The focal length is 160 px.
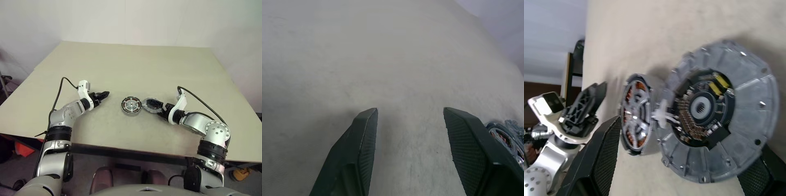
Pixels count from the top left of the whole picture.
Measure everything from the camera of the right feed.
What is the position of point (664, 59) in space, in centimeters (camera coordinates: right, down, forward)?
(1.3, -4.0, 17.0)

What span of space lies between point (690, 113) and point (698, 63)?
0.03 meters

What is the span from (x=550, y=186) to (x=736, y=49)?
1.068ft

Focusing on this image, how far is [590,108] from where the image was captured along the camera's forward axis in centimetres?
25.0

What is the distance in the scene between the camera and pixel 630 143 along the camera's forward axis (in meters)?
0.16

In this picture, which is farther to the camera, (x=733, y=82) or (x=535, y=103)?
(x=535, y=103)

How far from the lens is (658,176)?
158 mm

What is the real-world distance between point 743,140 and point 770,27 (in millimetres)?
65

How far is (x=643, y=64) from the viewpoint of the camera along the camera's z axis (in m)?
0.20

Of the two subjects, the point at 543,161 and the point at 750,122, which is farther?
the point at 543,161

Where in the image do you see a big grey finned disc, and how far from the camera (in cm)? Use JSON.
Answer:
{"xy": [716, 110], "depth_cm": 9.3}

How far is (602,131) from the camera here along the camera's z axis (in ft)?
0.27

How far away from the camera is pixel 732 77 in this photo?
3.27 inches

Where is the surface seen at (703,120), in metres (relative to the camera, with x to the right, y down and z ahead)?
(0.031, 0.014, 0.099)

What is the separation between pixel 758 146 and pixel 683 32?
0.11 m

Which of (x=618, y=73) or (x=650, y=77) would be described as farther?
(x=618, y=73)

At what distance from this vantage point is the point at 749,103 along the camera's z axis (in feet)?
0.24

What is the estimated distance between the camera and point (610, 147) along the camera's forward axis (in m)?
0.08
